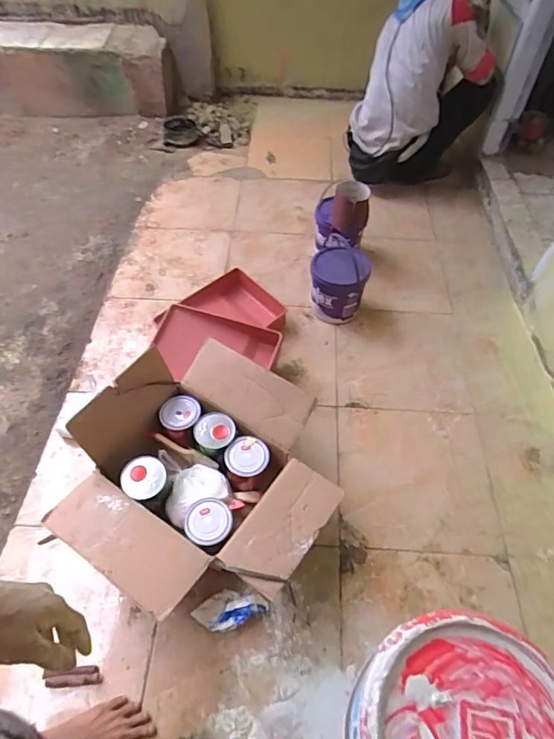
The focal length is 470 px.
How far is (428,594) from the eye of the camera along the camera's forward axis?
1067 mm

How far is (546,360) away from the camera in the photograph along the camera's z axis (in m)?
1.460

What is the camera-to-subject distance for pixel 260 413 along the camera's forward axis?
114.7 centimetres

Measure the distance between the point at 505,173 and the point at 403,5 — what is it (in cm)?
75.5

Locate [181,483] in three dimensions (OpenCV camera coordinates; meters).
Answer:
(-0.237, 0.282, 1.159)

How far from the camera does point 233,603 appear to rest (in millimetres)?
1010

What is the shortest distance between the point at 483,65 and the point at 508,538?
1606 mm

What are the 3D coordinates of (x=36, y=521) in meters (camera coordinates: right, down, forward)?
(-0.602, 0.380, 1.172)

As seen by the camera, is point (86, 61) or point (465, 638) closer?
point (465, 638)

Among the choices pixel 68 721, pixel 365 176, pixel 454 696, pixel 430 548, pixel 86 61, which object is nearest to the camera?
pixel 454 696

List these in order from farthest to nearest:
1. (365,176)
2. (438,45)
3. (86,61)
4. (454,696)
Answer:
(86,61)
(365,176)
(438,45)
(454,696)

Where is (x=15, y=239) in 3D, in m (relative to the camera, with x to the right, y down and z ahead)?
(-1.038, -0.515, 1.854)

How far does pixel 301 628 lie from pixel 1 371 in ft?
3.814

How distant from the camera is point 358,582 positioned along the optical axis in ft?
3.538

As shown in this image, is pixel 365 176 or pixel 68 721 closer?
pixel 68 721

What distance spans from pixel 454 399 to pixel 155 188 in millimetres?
1501

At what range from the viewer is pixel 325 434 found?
130.8 centimetres

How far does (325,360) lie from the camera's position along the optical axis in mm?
1487

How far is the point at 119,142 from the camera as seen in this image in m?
2.332

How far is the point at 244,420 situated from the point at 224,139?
178.3cm

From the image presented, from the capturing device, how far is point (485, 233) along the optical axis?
1858mm

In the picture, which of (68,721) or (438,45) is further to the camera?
(438,45)

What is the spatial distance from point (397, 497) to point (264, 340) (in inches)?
22.33
